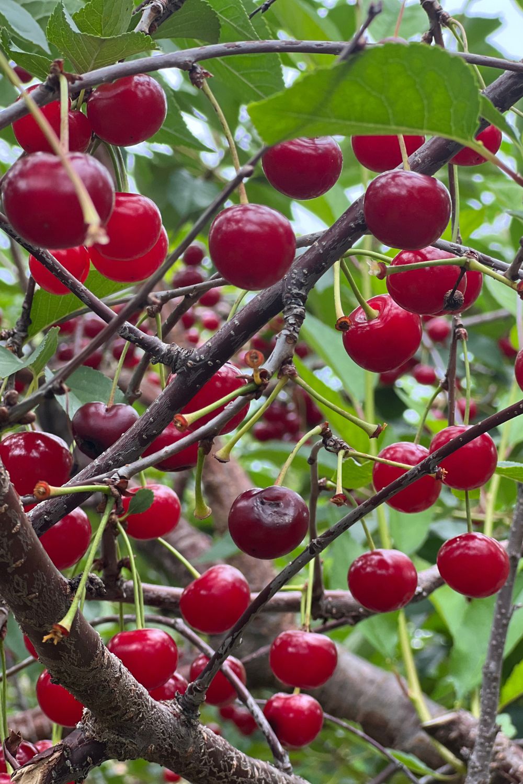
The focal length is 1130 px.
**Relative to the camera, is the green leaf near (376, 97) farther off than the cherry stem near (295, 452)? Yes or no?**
No.

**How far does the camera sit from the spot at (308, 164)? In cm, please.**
Approx. 28.8 centimetres.

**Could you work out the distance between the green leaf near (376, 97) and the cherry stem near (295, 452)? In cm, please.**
Approx. 10.4 centimetres.

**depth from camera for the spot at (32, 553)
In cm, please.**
Approx. 24.5 centimetres.

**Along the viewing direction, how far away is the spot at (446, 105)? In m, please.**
Approx. 0.238 metres.

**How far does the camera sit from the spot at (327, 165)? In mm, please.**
Approx. 292 millimetres.

